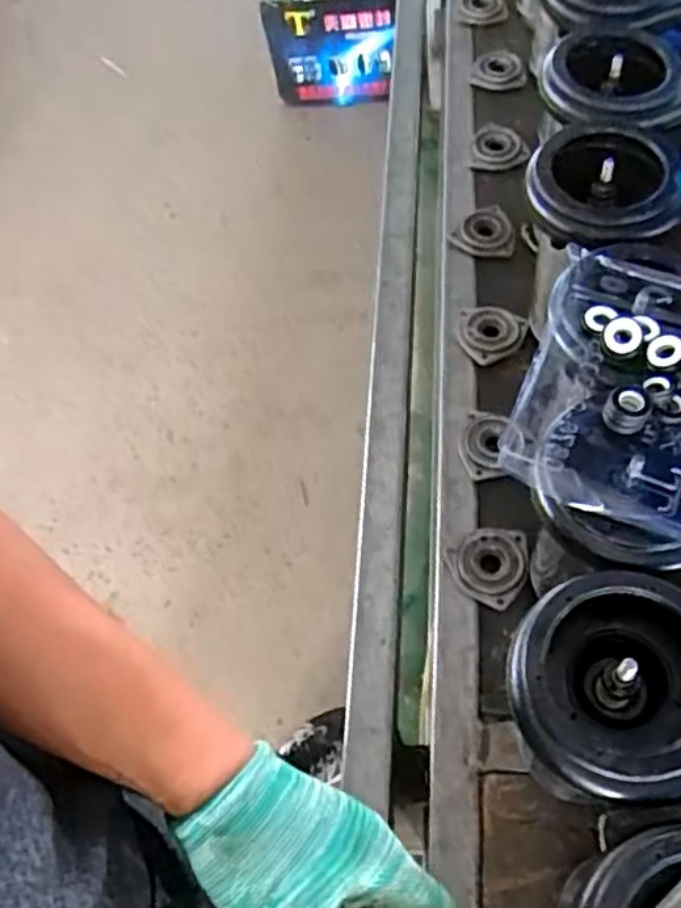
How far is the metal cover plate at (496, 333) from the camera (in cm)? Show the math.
Edge pixels: (456, 334), (527, 334)
Actual span: about 6.9 cm
Apparent span = 527 - 456 = 71 px
Focal length: about 770 px
Distance from the camera = focal length * actual span / apparent span = 770 * 6.9 / 71 = 74.8 cm
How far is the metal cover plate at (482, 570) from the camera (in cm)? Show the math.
Edge pixels: (494, 528), (495, 611)
Actual span: about 6.8 cm
Apparent span = sqrt((495 - 494)^2 + (611 - 528)^2) = 83 px
Distance from the camera = focal length * actual span / apparent span = 770 * 6.8 / 83 = 63.1 cm
